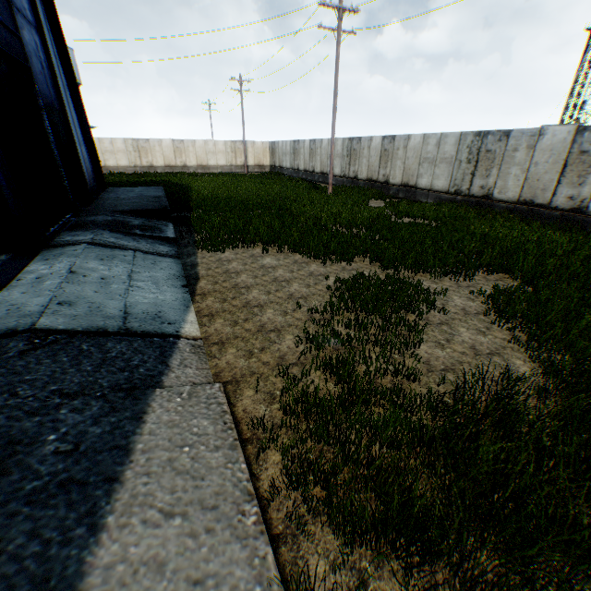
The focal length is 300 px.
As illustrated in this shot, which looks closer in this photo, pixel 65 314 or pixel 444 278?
pixel 65 314

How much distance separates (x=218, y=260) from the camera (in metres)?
8.55

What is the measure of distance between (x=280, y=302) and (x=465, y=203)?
44.5 ft

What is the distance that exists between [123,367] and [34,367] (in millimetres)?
895

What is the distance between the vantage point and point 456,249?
8.81 metres

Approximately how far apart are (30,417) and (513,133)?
17442 mm

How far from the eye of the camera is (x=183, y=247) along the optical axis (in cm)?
970

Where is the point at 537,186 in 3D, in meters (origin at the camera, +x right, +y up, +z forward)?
(10.00, 4.48, 12.20)

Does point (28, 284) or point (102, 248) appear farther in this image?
point (102, 248)

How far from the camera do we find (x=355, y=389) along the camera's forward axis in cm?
367

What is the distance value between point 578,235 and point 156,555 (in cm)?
1385

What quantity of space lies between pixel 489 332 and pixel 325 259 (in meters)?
4.32

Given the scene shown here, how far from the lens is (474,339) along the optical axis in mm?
5129

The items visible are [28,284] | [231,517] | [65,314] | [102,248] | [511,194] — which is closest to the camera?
[231,517]

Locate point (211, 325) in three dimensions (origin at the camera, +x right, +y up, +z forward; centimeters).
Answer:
(-154, -55, 543)

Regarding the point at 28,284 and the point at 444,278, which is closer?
the point at 28,284

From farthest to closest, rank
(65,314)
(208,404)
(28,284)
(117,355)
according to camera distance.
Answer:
(28,284) → (65,314) → (117,355) → (208,404)

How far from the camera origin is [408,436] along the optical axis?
3.06 metres

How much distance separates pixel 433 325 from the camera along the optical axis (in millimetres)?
5523

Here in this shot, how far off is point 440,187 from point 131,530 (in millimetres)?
18647

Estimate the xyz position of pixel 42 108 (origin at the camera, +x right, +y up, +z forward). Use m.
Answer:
(-8.04, 5.93, 9.38)

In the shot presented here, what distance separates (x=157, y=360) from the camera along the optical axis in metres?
4.19

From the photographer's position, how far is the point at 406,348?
480 cm
